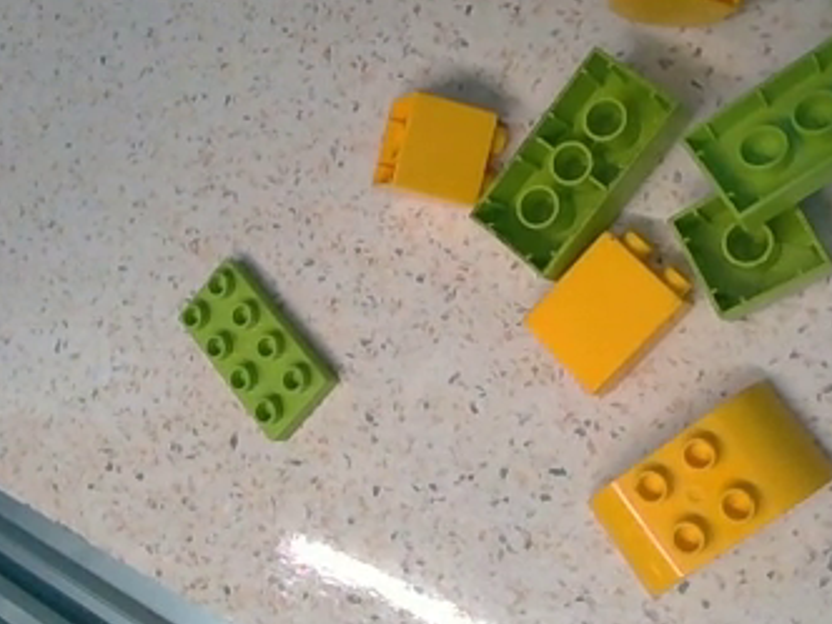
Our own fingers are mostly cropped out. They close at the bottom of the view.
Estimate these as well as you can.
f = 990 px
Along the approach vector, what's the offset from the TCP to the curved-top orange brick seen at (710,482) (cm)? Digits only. 14.2
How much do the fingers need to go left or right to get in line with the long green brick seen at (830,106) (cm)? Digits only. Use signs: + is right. 12.2
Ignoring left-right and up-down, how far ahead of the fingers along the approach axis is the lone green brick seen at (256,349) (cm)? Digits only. 23.5
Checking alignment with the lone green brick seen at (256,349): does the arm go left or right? left
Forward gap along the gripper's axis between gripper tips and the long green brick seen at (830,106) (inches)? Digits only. 7.1
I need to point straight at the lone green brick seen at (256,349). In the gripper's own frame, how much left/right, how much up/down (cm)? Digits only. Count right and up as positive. -3.9, -11.6
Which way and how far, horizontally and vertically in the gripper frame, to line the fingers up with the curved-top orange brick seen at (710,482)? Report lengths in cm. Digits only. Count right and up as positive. 9.3, -10.0
